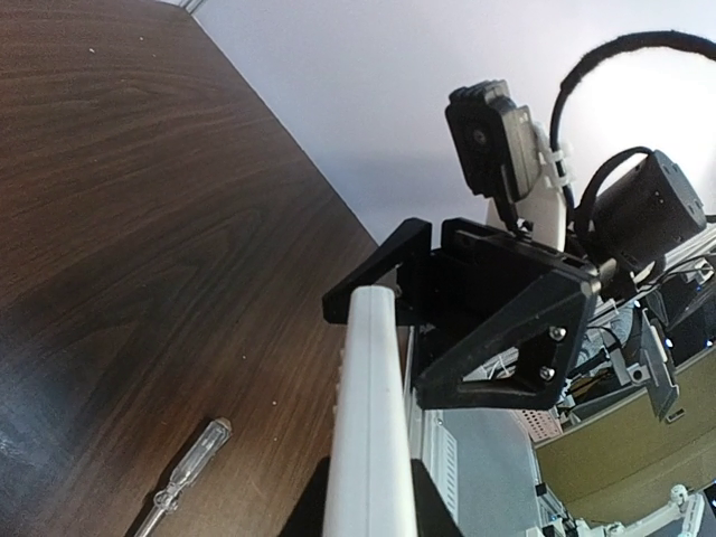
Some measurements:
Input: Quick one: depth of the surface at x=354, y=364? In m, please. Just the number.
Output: 0.101
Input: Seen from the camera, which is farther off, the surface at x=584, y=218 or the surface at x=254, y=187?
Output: surface at x=254, y=187
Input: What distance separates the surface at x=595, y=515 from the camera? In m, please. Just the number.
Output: 1.875
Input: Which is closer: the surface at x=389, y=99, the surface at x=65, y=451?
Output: surface at x=65, y=451
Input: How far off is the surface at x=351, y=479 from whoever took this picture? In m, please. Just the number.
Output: 0.065
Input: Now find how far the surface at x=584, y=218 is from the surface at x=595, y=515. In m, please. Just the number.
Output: 2.720
